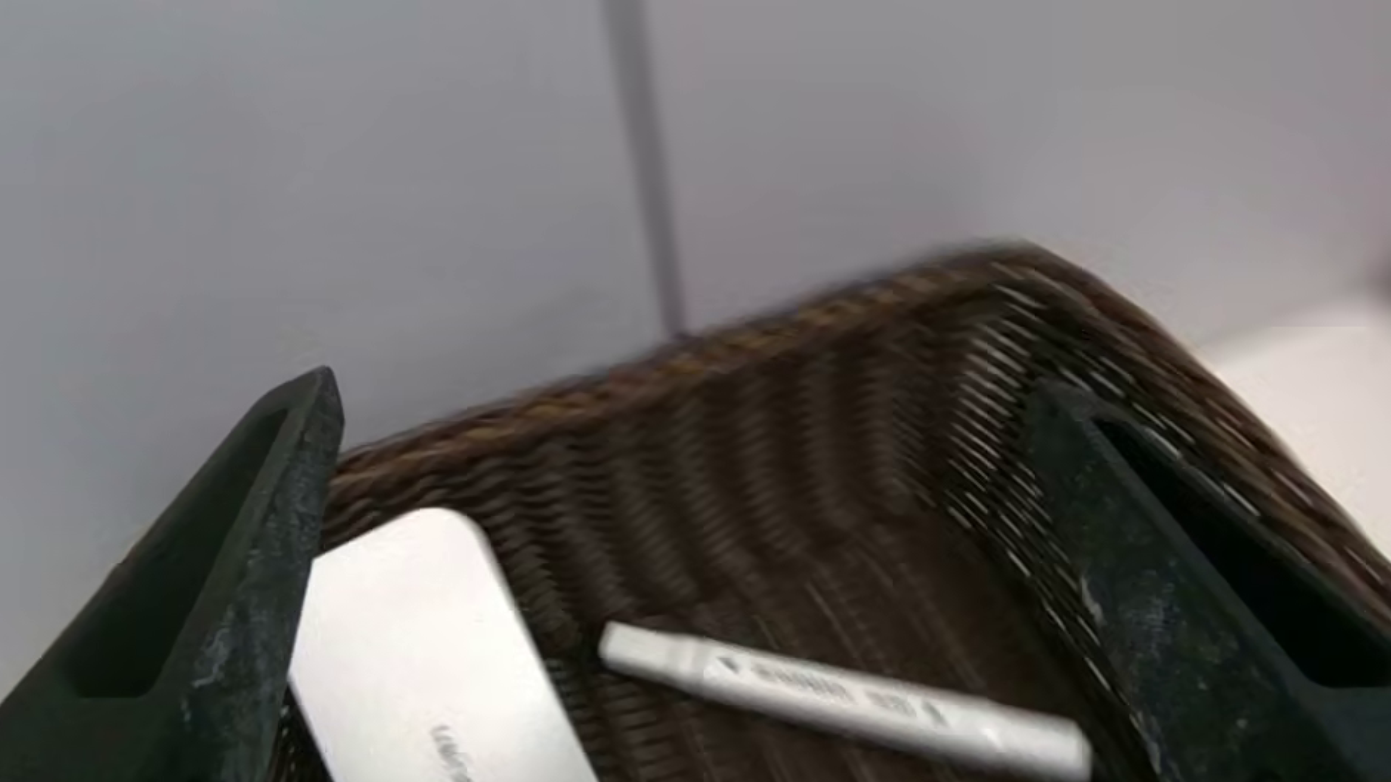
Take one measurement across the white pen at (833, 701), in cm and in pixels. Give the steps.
Physical span ≈ 14.6 cm
Endpoints: (599, 651), (1093, 757)
Apparent span = √((1093 - 599)² + (757 - 651)²) = 505 px
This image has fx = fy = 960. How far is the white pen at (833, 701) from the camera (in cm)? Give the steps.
Distance = focal length × physical span / apparent span = 960 × 14.6 / 505 = 27.8 cm
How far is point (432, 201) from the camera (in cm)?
21.9
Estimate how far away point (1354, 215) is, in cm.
33.1
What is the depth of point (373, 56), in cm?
19.1
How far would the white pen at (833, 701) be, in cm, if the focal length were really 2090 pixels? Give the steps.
Distance = focal length × physical span / apparent span = 2090 × 14.6 / 505 = 60.4 cm
